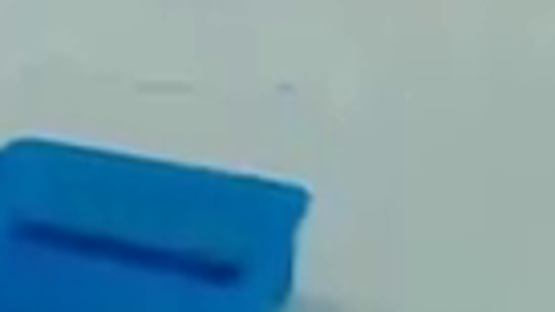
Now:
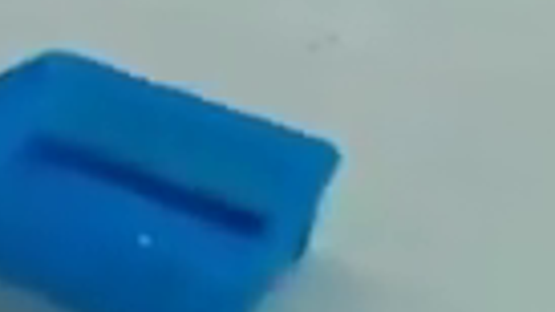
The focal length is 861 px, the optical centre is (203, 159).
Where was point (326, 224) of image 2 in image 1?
[306, 264]
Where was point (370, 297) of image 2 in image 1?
out of view
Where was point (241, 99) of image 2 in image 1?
[211, 155]
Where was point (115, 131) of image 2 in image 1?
[90, 206]
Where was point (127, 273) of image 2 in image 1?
out of view
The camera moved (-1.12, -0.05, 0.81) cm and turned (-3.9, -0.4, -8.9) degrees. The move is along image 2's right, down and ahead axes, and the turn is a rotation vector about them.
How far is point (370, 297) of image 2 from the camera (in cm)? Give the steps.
Match in image 1: out of view, so can't triangulate
Depth ≈ 38.4 cm
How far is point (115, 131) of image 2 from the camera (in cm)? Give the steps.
Match in image 1: (90, 206)
Lens distortion: small
With the camera's turn undone = (90, 206) rotated by (3.9, 0.4, 8.9) degrees = (95, 130)
Disparity in x = 95 - 115 = -20 px
Pixels from centre = 95 - 203 = -108 px
Depth = (focal length * move right - pixels from centre * move ahead) / disparity = (861 * (-1.12) - (-108) * 0.81) / (-20) = (-964.32 - (-87.48)) / (-20) = -876.84 / (-20) = 43.8 cm
